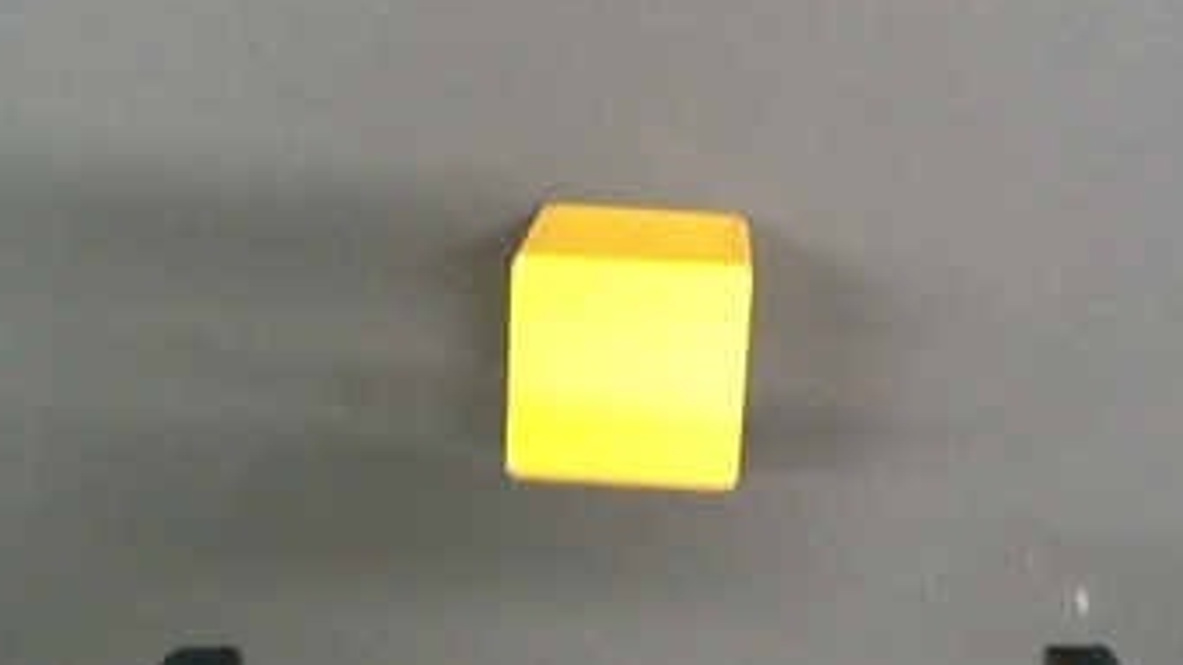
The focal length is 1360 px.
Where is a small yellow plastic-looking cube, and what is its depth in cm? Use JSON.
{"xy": [631, 299], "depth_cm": 28.1}
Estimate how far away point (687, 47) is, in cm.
32.0
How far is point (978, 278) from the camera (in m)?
0.332
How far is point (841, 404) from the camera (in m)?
0.340
